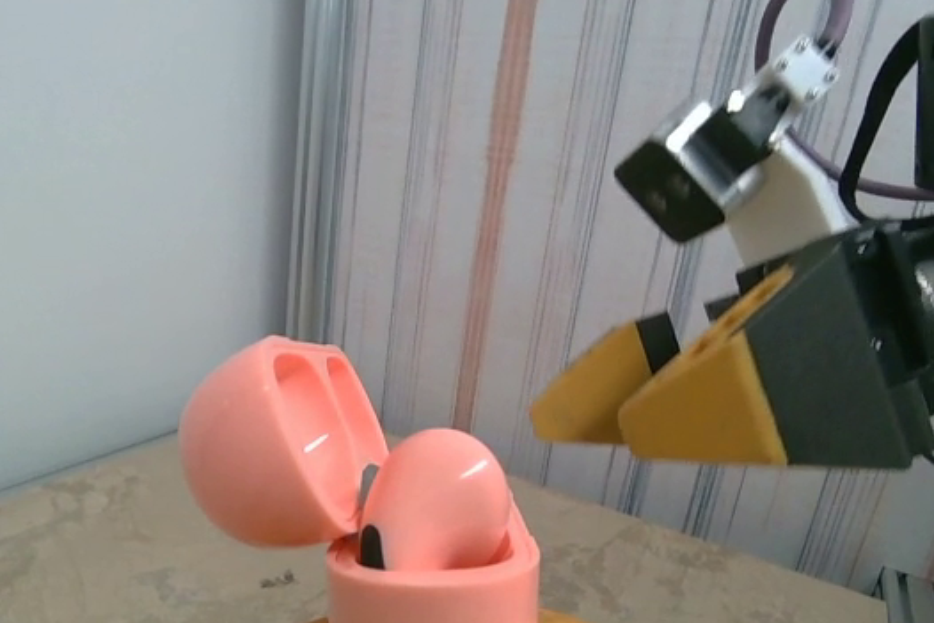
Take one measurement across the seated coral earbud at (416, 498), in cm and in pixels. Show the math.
True span ≈ 1.5 cm
Edges: (366, 498), (510, 498)
Span in the image = 510 - 366 = 144 px
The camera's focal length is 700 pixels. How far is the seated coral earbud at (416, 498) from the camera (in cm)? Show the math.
Depth = focal length · true span / span in the image = 700 · 1.5 / 144 = 7.3 cm
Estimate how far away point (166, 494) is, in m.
0.653
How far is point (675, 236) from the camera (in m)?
0.263
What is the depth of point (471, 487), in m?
0.068
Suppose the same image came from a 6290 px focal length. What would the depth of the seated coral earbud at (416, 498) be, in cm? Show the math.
Depth = focal length · true span / span in the image = 6290 · 1.5 / 144 = 65.5 cm
